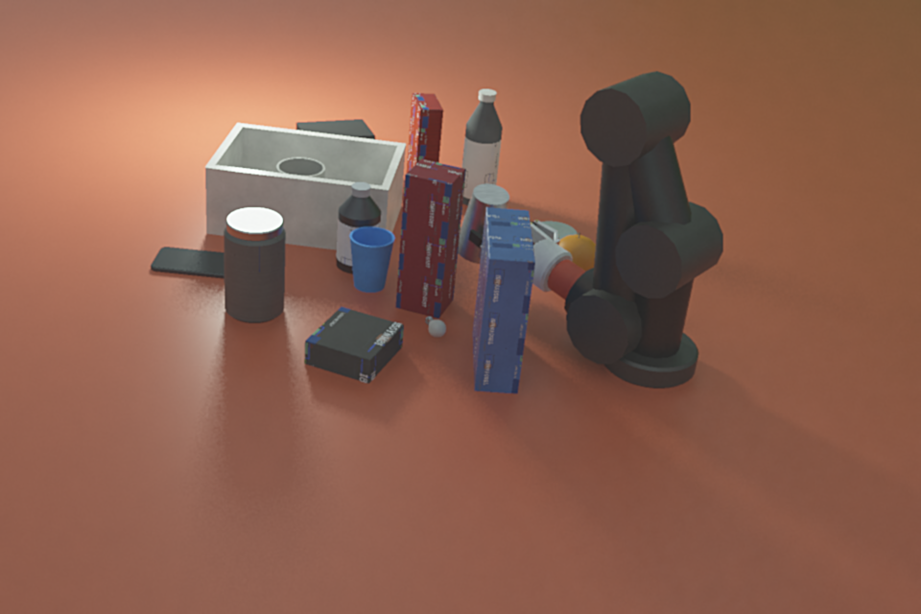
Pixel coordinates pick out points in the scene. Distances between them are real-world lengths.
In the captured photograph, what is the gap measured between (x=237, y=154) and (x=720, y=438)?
3.231ft

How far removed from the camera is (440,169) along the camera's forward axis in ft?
5.817

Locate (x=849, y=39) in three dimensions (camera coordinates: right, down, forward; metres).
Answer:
(1.082, -0.743, 3.362)

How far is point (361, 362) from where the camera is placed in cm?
165.8

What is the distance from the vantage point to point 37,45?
2.738 metres

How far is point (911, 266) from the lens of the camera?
7.041ft

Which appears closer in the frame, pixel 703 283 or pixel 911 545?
pixel 911 545

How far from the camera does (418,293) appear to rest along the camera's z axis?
1.831 m

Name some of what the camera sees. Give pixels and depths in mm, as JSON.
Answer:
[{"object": "box", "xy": [424, 129], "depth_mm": 2142}, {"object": "bottle", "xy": [482, 145], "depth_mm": 2137}]

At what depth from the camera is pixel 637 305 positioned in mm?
1710

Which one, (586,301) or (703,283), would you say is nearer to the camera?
(586,301)

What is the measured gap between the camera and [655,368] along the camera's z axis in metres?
1.707

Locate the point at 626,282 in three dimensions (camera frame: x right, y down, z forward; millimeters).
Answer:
(232, -34, 1683)

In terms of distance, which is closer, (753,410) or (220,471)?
(220,471)

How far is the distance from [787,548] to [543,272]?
1.822 ft

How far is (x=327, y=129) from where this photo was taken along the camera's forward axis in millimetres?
2200

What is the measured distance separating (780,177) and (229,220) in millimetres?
1223

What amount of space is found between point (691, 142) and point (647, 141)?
1026mm
